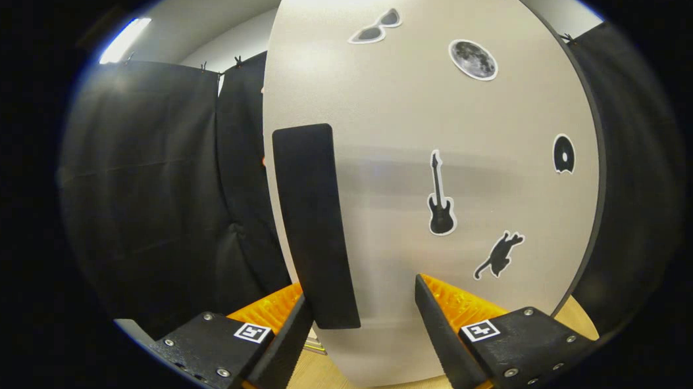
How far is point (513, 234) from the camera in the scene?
0.449ft

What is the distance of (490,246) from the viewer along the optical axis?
0.457 ft

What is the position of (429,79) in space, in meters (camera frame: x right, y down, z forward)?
(0.061, -0.101, 0.133)

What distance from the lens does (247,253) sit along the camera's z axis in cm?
110.8

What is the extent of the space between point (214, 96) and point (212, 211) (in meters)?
0.716

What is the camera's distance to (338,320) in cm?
12.6

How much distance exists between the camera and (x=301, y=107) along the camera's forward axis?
142 millimetres

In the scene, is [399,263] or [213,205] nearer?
[399,263]

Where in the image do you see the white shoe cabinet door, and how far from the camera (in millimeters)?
(399, 141), 139 millimeters

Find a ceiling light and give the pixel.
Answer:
(126, 40)

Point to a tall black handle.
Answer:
(313, 220)

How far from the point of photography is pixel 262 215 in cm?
111.7

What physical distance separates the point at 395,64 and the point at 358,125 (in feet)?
0.221

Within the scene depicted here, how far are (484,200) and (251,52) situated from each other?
1499 millimetres

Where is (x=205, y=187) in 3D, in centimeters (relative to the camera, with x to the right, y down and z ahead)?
(-75.5, -3.7, 97.6)

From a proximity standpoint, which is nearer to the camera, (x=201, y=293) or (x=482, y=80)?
(x=482, y=80)

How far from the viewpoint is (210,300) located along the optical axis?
3.000ft

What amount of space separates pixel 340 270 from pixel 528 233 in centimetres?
16.2

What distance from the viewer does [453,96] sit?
0.133m
